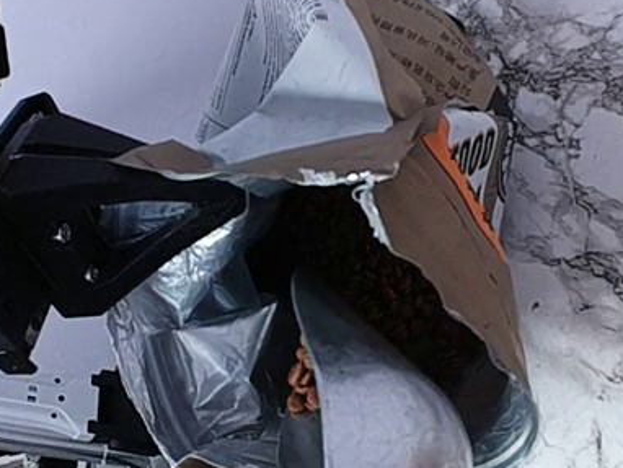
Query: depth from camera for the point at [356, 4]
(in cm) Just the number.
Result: 18.8
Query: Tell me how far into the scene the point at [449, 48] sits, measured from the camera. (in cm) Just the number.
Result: 25.6
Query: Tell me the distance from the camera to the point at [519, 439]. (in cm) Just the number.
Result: 15.6
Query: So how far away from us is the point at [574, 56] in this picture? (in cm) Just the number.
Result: 28.4
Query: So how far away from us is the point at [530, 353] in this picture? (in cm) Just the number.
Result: 26.6
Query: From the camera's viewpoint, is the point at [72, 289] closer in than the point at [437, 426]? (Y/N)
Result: N
